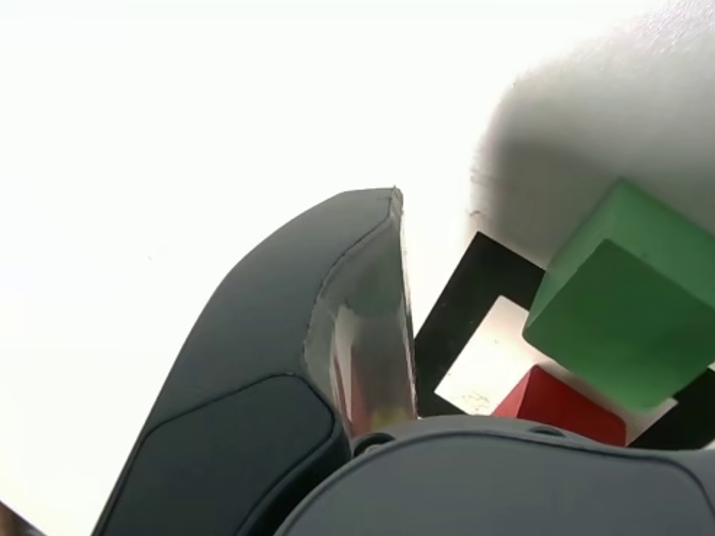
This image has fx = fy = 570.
In terms of depth, which comes first from the camera: the green cube at (641, 296) or the red cube at (560, 404)?
the green cube
In terms of depth, which comes first from the camera: the spot at pixel (142, 486) or the spot at pixel (630, 277)?
the spot at pixel (142, 486)
In terms of depth, which comes first from the camera: the spot at pixel (142, 202) or the spot at pixel (649, 293)?
the spot at pixel (649, 293)
In terms of depth, which comes first from the camera: the spot at pixel (112, 242) or the spot at pixel (138, 103)?
the spot at pixel (138, 103)
Let me know the depth of the spot at pixel (553, 194).
172 millimetres
From the red cube at (560, 404), how far is the spot at pixel (112, 242)?
224 millimetres
In three-dimensional space, how far apart are the green cube at (641, 296) and the spot at pixel (630, 277)?
6 millimetres
Distance, the spot at pixel (142, 486) to the spot at pixel (138, 103)?
202 millimetres
